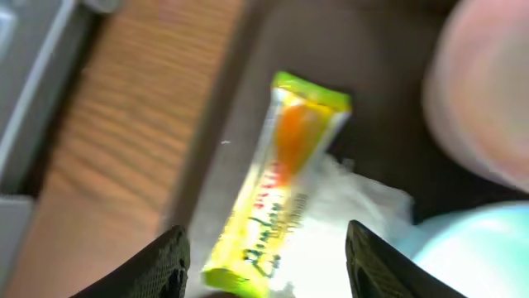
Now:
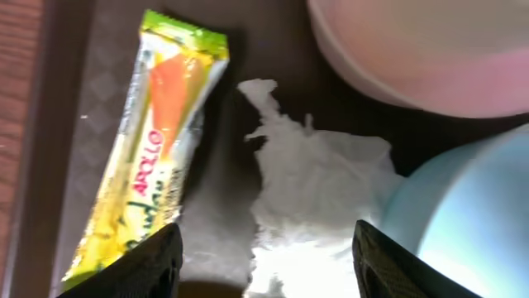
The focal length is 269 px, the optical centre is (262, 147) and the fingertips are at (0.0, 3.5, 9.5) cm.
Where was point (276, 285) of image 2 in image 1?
out of view
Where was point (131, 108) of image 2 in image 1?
[262, 143]
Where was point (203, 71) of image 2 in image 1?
[324, 119]
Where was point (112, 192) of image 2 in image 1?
[243, 207]
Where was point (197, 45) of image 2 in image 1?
[320, 99]
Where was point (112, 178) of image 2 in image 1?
[245, 196]
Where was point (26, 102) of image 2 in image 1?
[192, 126]
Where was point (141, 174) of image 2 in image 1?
[260, 195]
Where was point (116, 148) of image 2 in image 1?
[250, 173]
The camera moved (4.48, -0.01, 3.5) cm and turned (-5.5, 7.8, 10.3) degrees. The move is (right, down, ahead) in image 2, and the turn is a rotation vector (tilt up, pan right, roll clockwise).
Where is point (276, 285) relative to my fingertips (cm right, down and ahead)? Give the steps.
Same point in image 1: out of view, so can't triangulate
Depth ≈ 13.6 cm
Right of the camera = (x - centre x) * depth / focal length = (276 - 262) * 13.6 / 269 = 0.7 cm
Down from the camera = (y - centre y) * depth / focal length = (285 - 147) * 13.6 / 269 = 7.0 cm
From the fingertips = (right, down, depth) - fingertips = (0.7, 7.0, 13.6) - (0.0, 3.5, 9.5) = (0.7, 3.5, 4.1) cm
Is that point where the fingertips would close? no
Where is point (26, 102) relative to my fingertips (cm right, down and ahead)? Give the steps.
Same point in image 1: (192, 126)
Lens distortion: small
Corrected for the turn = (192, 126) rotated by (5.5, -7.8, -10.3) degrees = (145, 115)
Shift in x = 145 - 26 = 119 px
Pixels from centre = 145 - 262 = -117 px
Depth = (focal length * move right - pixels from centre * move ahead) / shift = (269 * 4.48 - (-117) * 3.5) / 119 = (1205.12 - (-409.5)) / 119 = 1614.62 / 119 = 13.6 cm
Right of the camera ≈ -12.1 cm
Down from the camera ≈ -2.3 cm
From the fingertips = (right, down, depth) - fingertips = (-12.1, -2.3, 13.6) - (0.0, 3.5, 9.5) = (-12.1, -5.8, 4.1) cm
Is that point where the fingertips would close? no
